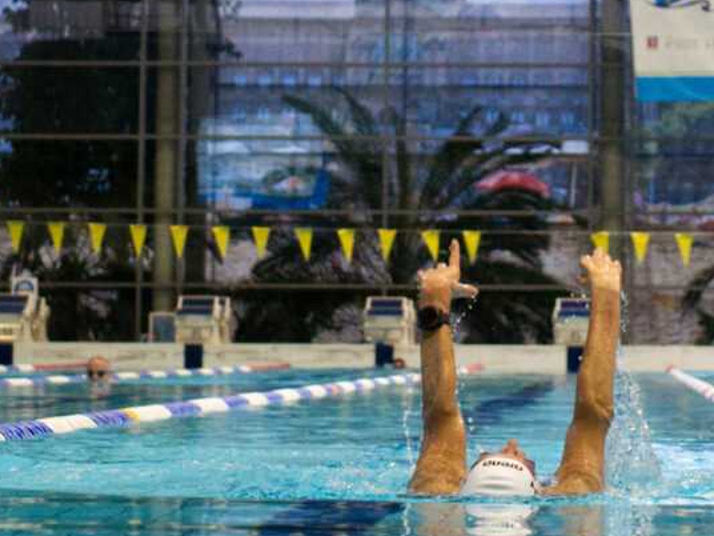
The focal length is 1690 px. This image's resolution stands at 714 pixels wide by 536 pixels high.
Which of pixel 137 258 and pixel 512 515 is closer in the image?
pixel 512 515

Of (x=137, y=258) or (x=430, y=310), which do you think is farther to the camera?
(x=137, y=258)

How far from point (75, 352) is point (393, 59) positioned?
5191mm

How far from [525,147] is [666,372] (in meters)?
4.03

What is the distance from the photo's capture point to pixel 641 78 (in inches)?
699

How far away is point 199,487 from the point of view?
197 inches

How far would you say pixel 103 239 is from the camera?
63.5 ft

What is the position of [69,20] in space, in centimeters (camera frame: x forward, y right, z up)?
(1990, -330, 285)

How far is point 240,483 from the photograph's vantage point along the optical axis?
203 inches

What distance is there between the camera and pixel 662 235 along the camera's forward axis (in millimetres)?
18846

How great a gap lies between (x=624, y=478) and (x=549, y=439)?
6.89ft

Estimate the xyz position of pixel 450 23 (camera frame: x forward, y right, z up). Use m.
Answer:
(19.61, 1.09, 2.82)

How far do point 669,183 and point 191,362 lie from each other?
234 inches

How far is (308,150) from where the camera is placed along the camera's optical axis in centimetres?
1955

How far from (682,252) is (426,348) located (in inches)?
568

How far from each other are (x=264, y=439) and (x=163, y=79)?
43.1 feet

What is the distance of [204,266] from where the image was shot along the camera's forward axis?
1950cm

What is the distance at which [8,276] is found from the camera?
1955 centimetres

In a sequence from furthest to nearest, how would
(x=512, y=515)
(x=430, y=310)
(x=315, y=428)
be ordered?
(x=315, y=428), (x=430, y=310), (x=512, y=515)

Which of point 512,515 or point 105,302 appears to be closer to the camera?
point 512,515

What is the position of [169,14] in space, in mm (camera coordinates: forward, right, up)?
(19948, -2163, 2943)

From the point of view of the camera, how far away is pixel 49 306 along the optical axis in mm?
19568

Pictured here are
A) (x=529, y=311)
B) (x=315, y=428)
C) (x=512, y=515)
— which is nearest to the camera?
(x=512, y=515)
